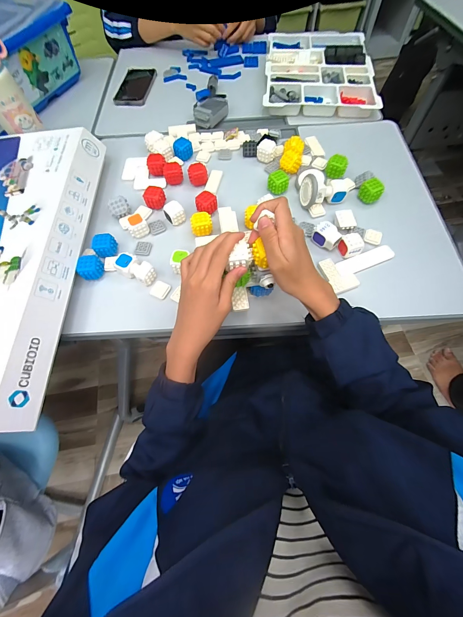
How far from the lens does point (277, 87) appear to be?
65.9 cm

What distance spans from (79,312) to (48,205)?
18.9 cm

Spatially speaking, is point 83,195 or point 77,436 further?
point 77,436

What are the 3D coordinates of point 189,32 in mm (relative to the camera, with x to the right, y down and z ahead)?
(-120, -785, 757)

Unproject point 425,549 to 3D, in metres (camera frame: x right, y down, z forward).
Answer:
(0.110, 0.136, 0.151)

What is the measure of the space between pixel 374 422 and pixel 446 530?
0.460ft

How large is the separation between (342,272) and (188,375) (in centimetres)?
30.3

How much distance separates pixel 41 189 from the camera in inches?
18.40

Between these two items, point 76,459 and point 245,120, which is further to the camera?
point 76,459

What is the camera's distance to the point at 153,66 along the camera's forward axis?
769 mm

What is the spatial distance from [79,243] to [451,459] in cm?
56.2

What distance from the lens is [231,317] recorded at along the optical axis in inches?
17.45

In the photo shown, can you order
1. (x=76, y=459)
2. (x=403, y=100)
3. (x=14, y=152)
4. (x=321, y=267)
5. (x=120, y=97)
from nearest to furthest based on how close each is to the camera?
(x=321, y=267) → (x=14, y=152) → (x=120, y=97) → (x=76, y=459) → (x=403, y=100)

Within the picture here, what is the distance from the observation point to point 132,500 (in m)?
0.272

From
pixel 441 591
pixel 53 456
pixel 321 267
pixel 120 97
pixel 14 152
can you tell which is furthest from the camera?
pixel 120 97

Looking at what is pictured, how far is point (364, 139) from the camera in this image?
1.985 feet

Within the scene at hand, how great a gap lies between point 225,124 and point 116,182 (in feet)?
1.004

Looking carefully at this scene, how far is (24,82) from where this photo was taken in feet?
2.074

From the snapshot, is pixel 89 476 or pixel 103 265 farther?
pixel 89 476

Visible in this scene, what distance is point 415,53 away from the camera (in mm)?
1199

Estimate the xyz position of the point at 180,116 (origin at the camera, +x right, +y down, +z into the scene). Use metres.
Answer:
(-0.127, -0.479, 0.664)

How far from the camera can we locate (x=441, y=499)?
200 millimetres

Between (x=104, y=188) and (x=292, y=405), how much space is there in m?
0.561
